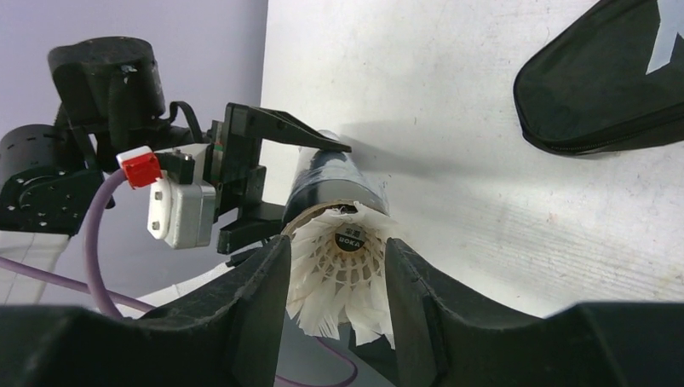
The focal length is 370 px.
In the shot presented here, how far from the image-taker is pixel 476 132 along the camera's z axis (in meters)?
0.40

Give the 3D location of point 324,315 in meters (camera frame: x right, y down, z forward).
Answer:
(-0.009, 0.060, 0.182)

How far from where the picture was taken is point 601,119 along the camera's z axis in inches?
11.80

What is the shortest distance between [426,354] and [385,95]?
457 millimetres

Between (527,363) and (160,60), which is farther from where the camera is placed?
(160,60)

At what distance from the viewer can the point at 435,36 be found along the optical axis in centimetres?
43.4

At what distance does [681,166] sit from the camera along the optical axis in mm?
275

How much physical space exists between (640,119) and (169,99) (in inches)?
27.22

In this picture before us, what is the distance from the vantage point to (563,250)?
33.9 cm

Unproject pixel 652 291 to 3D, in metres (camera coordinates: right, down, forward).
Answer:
(0.249, 0.079, 0.291)

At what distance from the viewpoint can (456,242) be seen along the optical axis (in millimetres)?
426

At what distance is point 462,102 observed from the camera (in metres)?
0.41

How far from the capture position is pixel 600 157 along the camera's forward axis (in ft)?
1.03

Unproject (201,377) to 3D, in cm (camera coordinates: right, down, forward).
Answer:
(-2.2, 2.8, 5.7)

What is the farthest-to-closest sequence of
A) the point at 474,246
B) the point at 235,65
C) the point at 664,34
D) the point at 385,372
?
1. the point at 235,65
2. the point at 385,372
3. the point at 474,246
4. the point at 664,34

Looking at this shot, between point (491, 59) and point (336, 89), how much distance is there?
25.3 cm

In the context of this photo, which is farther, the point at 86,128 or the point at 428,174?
the point at 428,174

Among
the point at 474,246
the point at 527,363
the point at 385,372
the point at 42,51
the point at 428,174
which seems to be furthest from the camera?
the point at 42,51

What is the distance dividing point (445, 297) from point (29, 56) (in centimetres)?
72.7

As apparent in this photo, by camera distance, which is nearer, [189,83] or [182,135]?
[182,135]

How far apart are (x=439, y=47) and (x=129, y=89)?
0.33 m

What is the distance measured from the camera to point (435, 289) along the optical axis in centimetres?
8.8

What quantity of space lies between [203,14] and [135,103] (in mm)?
481
